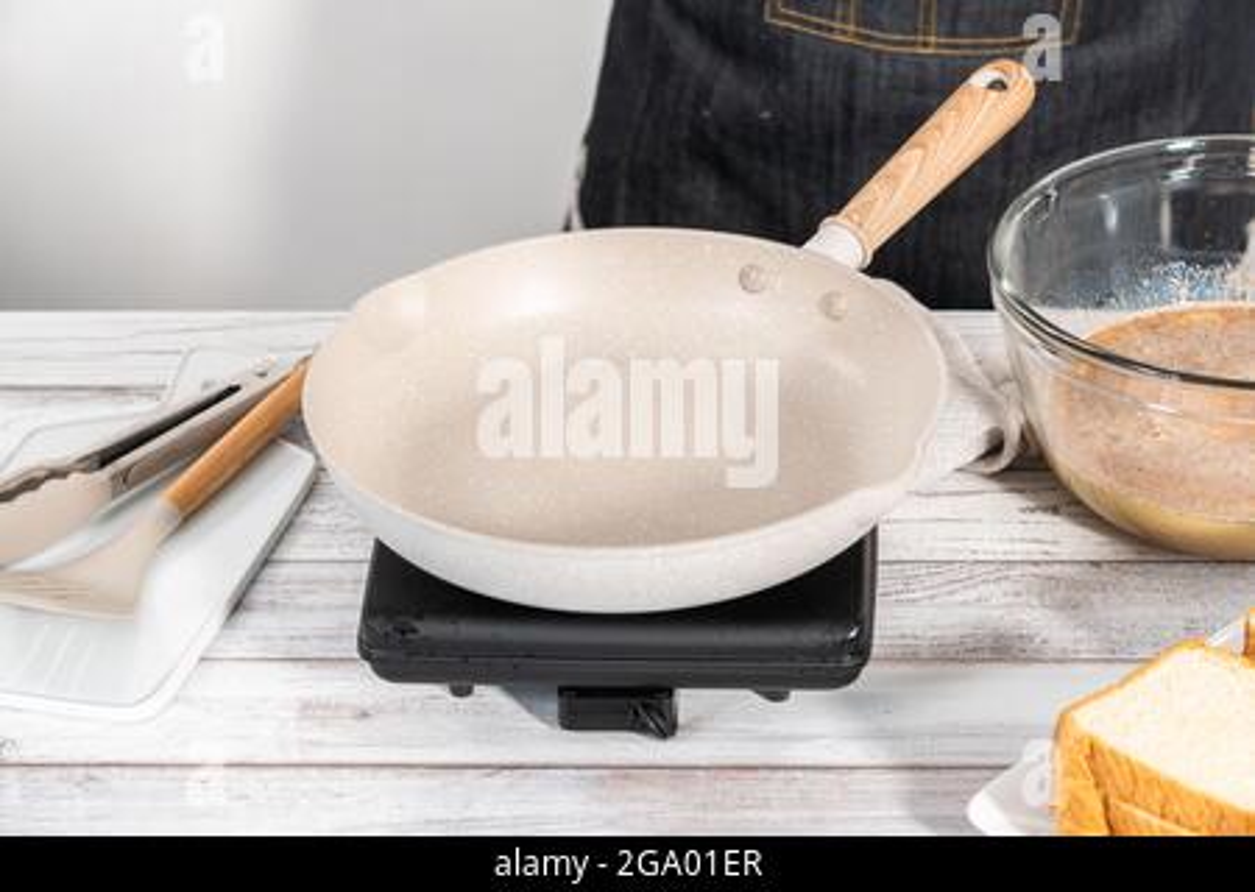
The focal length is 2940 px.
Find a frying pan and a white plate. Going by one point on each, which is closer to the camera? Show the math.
Frying pan: at (589, 341), depth ≈ 135.4 cm
White plate: at (1036, 776), depth ≈ 117.7 cm
Compare the depths: 117.7 < 135.4
Closer to the camera: white plate
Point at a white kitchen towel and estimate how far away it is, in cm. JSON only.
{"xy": [971, 408], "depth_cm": 143.0}
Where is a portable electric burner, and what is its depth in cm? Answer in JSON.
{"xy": [620, 645], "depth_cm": 120.2}
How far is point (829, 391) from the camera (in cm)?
131.1
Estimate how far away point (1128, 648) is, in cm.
130.0
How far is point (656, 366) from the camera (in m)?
1.346
